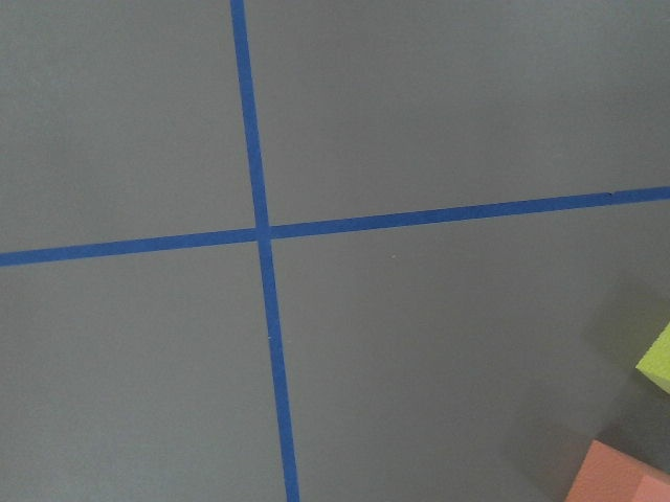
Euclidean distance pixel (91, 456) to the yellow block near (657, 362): 43.4 cm
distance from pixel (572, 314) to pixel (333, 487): 22.4 cm
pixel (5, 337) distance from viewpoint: 36.2 cm
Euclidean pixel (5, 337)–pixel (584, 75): 47.2 cm
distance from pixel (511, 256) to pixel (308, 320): 15.9 cm
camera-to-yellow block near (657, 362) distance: 36.4 cm
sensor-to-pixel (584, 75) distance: 35.7 cm
